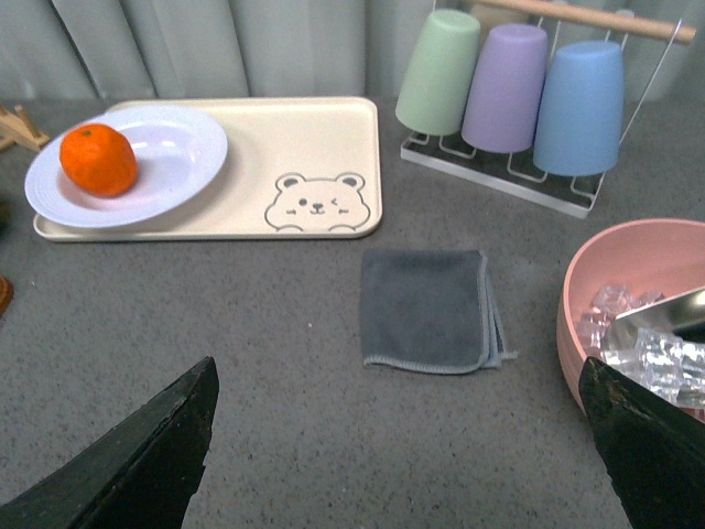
(1) Compared with the jaws, is the grey cloth at [429, 310] on the left or the right? Reply in plain English.
Solution: Right.
(2) Along the direction of approach, how far does the grey cloth at [429, 310] lie ahead of the tips in centimetres? Reply in plain English.
Solution: 26.0 centimetres more.
